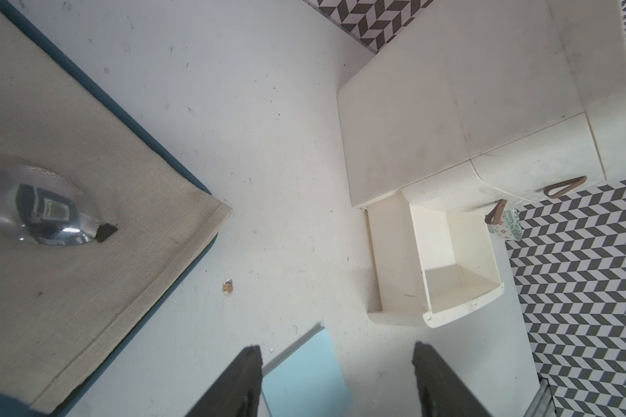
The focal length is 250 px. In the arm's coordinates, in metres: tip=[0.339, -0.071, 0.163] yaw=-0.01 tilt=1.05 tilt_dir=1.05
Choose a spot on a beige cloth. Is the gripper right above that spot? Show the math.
Beige cloth: at (44, 307)
Spot straight below the gripper: (209, 335)
Gap right in the picture ≈ -0.096 m
Gap up in the picture ≈ 0.018 m
Picture right, in the arm's axes = (cos(yaw), sin(yaw)) = (cos(-0.01), sin(-0.01)) = (1.000, -0.010)
Picture up, in the arm's axes = (-sin(yaw), cos(yaw)) = (0.010, 1.000)
Move = gap right · picture right + gap up · picture up = -0.096 · (1.000, -0.010) + 0.018 · (0.010, 1.000) = (-0.096, 0.019) m
New position = tip + move = (0.339, -0.071) + (-0.096, 0.019) = (0.243, -0.052) m
Length of the move = √((-0.096)² + 0.019²) = 0.098 m
Lined up (within 0.02 m)? 0.098 ≥ 0.02, so no
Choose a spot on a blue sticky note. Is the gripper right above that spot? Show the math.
Blue sticky note: at (304, 389)
Spot straight below the gripper: (209, 335)
Gap right in the picture ≈ 0.094 m
Gap up in the picture ≈ -0.047 m
Picture right, in the arm's axes = (cos(yaw), sin(yaw)) = (cos(-0.01), sin(-0.01)) = (1.000, -0.010)
Picture up, in the arm's axes = (-sin(yaw), cos(yaw)) = (0.010, 1.000)
Move = gap right · picture right + gap up · picture up = 0.094 · (1.000, -0.010) + (-0.047) · (0.010, 1.000) = (0.094, -0.048) m
New position = tip + move = (0.339, -0.071) + (0.094, -0.048) = (0.433, -0.119) m
Length of the move = √(0.094² + (-0.048)²) = 0.106 m
Lined up (within 0.02 m)? 0.106 ≥ 0.02, so no
